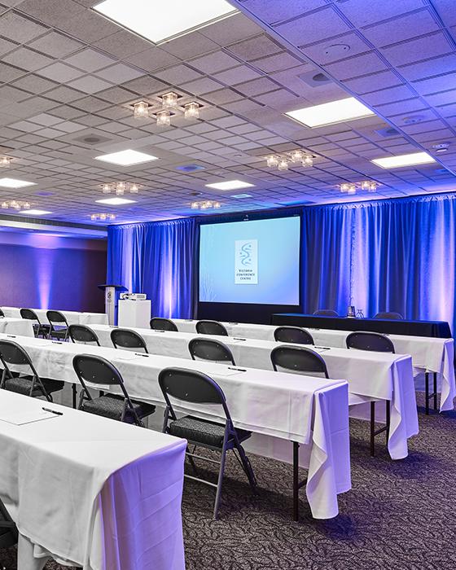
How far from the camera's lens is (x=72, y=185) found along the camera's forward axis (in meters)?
9.28

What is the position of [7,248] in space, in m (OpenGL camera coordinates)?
(-6.58, 1.08, -14.97)

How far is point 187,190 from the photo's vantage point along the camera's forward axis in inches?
378

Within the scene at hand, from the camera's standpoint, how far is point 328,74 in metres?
4.17

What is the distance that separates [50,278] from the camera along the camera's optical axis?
16031 mm

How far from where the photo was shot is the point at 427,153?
6.68 m

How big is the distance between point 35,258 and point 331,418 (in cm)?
1447

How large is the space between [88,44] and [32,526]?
10.9ft

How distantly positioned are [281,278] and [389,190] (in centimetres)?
324

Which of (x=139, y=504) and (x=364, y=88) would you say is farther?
(x=364, y=88)

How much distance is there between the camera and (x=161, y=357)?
4.05 m

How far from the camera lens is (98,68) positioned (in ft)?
13.8

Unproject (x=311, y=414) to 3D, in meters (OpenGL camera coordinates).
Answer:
(0.47, -0.73, -2.82)

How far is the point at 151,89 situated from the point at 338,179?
15.2 feet

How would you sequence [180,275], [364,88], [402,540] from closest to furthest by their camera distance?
[402,540], [364,88], [180,275]

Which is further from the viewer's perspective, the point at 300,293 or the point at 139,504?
the point at 300,293

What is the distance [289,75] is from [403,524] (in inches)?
138

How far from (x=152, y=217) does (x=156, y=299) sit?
2.37 metres

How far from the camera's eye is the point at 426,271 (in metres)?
9.73

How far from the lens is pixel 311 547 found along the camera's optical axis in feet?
8.60

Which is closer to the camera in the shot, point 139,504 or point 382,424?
point 139,504

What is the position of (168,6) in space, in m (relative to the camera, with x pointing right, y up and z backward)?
(-0.38, 1.82, -3.26)

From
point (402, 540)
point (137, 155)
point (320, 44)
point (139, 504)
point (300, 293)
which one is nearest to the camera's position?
point (139, 504)
